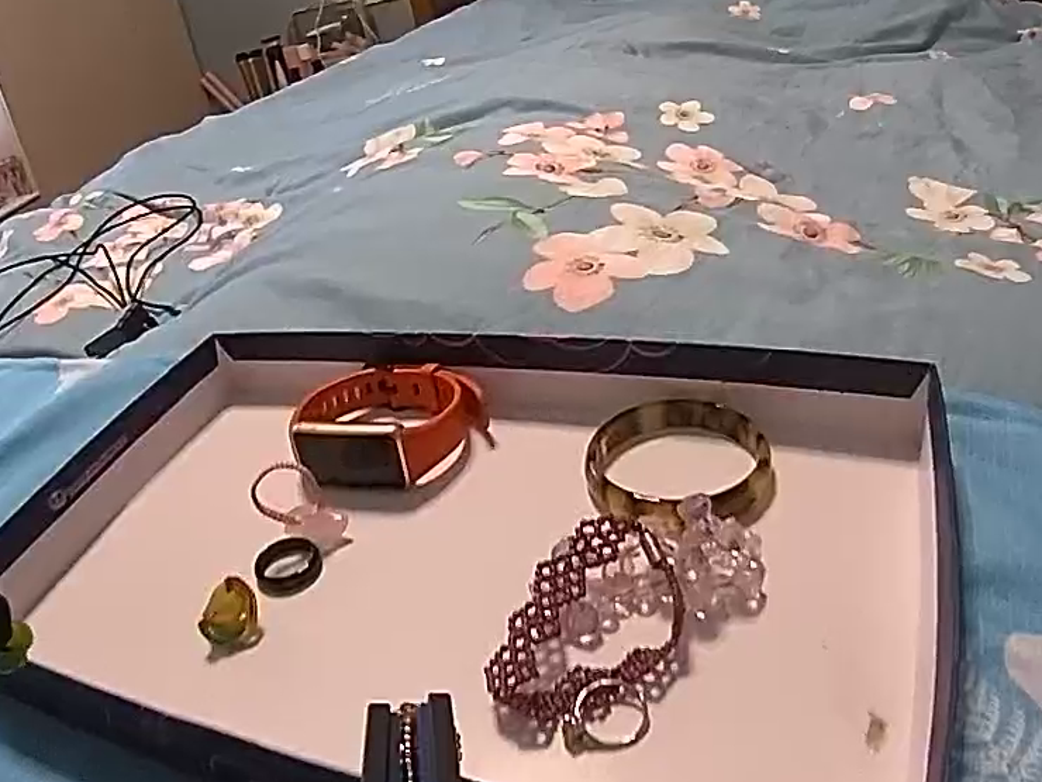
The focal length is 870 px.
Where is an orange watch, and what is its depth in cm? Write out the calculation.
Position in the image: (351, 440)
Edge pixels: (290, 431), (486, 424)
Size in pixels = √((486 - 290)² + (431 - 424)²) = 196 px
Actual size ≈ 7.1 cm
Depth = focal length · actual size / size in pixels = 870 · 7.1 / 196 = 31.5 cm
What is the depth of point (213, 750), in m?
0.20
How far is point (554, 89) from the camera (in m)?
0.89
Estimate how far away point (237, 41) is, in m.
2.61
